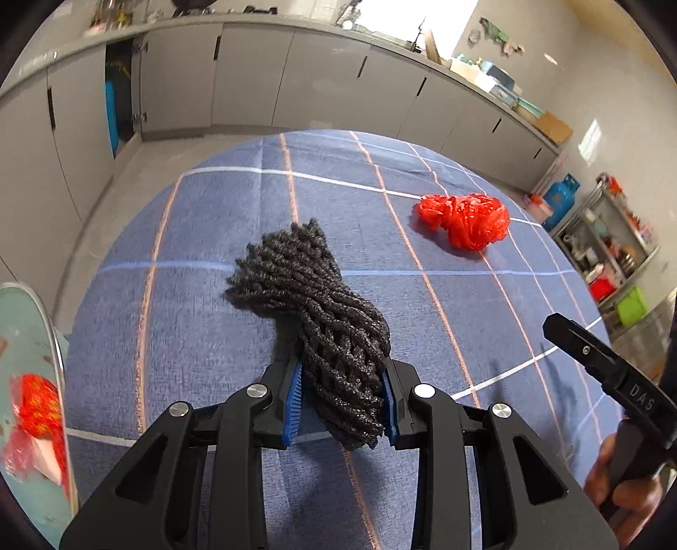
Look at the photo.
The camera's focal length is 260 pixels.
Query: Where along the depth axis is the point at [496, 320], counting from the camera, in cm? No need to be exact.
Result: It's roughly 19cm from the lens.
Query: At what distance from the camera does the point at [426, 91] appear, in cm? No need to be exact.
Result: It's roughly 133cm from the lens.
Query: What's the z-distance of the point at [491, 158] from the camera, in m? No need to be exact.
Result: Roughly 1.90m.
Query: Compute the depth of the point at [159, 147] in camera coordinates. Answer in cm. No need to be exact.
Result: I'd say 112cm.
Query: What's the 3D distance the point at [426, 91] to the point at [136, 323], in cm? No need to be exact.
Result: 188cm or so.
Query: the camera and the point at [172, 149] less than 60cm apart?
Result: no
